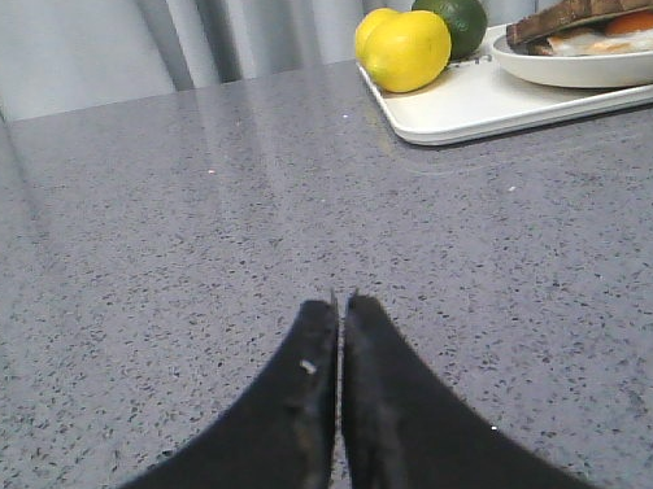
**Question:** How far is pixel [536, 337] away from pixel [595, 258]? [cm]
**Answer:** approximately 5.8 cm

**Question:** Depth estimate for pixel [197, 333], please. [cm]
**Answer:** approximately 27.6 cm

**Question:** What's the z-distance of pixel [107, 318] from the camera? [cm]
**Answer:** approximately 30.1 cm

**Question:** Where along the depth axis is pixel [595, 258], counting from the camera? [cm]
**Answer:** approximately 26.9 cm

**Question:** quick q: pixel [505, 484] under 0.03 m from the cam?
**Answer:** no

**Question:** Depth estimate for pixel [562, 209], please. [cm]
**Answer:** approximately 31.0 cm

